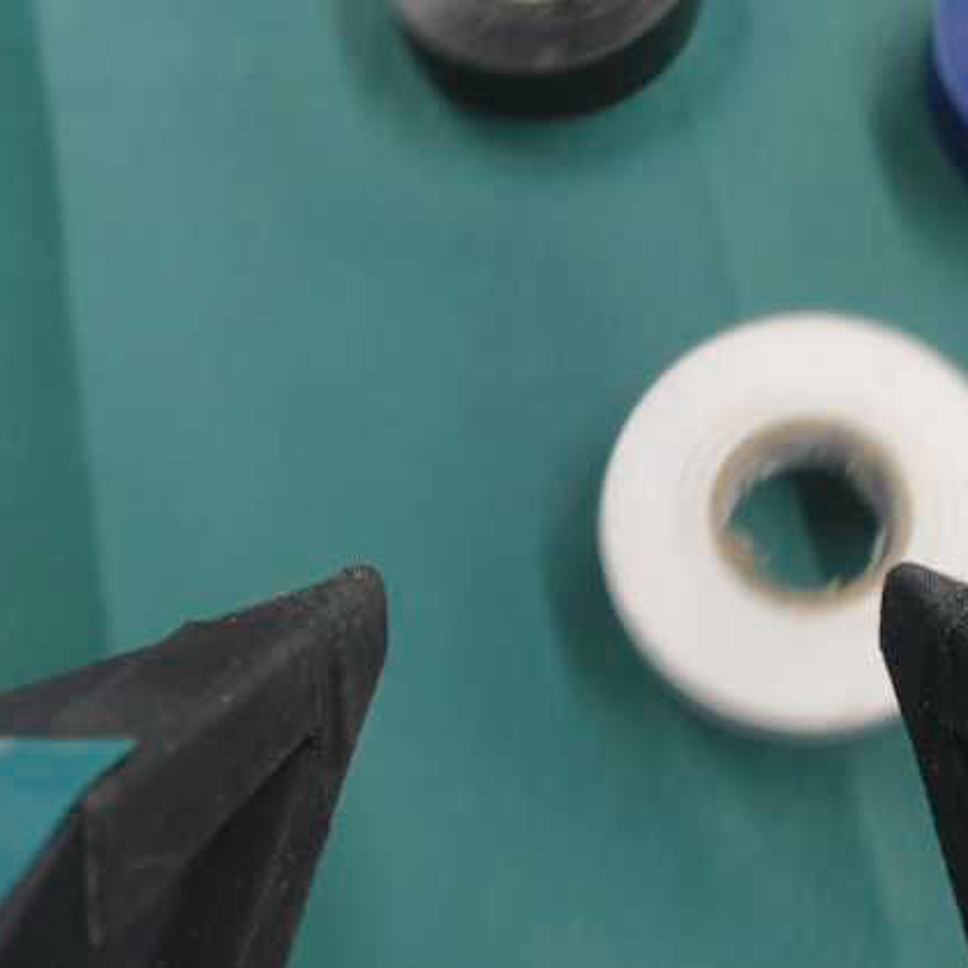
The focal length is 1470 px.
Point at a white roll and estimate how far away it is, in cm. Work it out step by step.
Location: (777, 393)
Opposite edges: (660, 670), (946, 362)
Span in the image = sqrt((946 - 660)**2 + (670 - 362)**2) = 420 px
True span ~ 7.9 cm
Depth = focal length * true span / span in the image = 1470 * 7.9 / 420 = 27.6 cm
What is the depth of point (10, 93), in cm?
32.7
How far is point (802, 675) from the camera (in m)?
0.258
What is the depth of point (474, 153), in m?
0.315
